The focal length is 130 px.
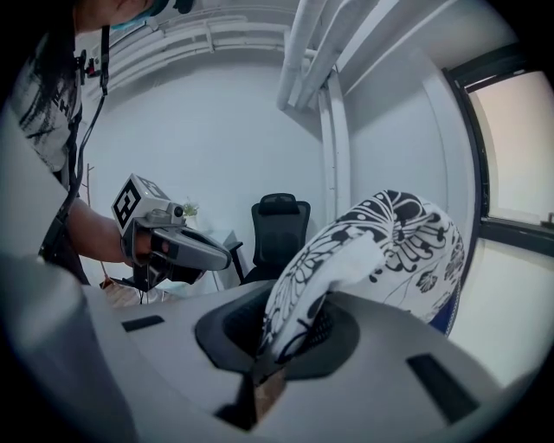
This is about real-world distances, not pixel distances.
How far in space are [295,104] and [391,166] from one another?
1141mm

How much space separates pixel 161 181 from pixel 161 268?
1.47 m

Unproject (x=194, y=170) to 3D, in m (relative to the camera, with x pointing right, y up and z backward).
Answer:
(-0.833, 0.470, -1.115)

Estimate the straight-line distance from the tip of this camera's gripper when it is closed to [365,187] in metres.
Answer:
1.01

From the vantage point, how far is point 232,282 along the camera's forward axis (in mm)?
829

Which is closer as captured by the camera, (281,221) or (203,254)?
(203,254)

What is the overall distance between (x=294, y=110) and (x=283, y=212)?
3.667ft

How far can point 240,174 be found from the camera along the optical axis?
1.19 m

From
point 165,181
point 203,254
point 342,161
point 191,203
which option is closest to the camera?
point 203,254

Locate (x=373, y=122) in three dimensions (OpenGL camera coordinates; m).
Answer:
(0.633, 0.645, -0.642)

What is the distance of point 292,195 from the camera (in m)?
1.08

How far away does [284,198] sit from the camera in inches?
42.97

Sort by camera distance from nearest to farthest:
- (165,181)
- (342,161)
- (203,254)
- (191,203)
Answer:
(203,254) → (342,161) → (191,203) → (165,181)

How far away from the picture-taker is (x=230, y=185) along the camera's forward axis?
1.19 meters

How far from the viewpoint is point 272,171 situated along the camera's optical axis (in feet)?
4.04

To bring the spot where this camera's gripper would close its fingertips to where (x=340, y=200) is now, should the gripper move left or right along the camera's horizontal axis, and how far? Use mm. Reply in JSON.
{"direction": "right", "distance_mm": 414}

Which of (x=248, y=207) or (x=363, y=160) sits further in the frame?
(x=248, y=207)

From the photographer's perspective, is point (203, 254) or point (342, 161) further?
point (342, 161)

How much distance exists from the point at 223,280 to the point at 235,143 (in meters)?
1.19

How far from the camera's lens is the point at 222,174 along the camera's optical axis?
3.818ft

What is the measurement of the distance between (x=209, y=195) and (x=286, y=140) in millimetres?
942

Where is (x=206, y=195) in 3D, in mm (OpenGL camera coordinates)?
(-704, 220, -1165)

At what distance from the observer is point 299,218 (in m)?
1.11

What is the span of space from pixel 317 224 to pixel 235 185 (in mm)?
930

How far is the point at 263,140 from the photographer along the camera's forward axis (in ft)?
3.85

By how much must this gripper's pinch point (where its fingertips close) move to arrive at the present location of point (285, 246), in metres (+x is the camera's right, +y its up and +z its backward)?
(0.060, -0.184, -0.998)

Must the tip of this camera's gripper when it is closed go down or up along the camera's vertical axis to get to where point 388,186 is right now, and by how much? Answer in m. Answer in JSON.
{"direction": "up", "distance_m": 0.247}
